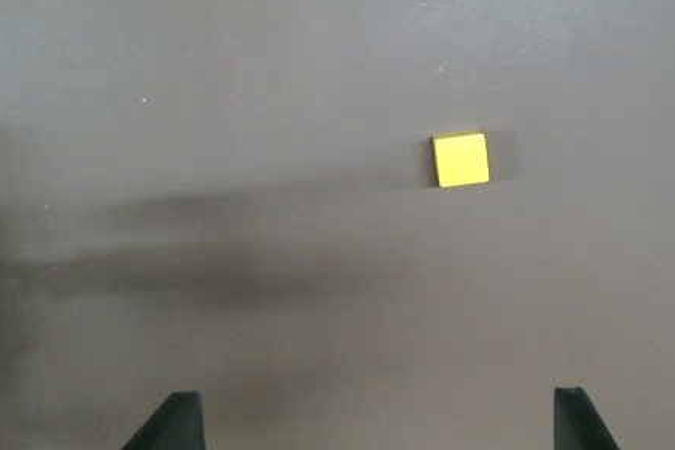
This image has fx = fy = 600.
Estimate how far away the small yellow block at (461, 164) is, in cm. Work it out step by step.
Physical size ≈ 5.2 cm
Endpoints: (458, 133), (464, 184)
Size in the image = √((464 − 458)² + (184 − 133)²) = 51 px
Depth = focal length × physical size / size in the image = 600 × 5.2 / 51 = 61.2 cm
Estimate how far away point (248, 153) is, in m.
0.642
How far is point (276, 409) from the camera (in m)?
0.699
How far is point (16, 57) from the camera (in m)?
0.621
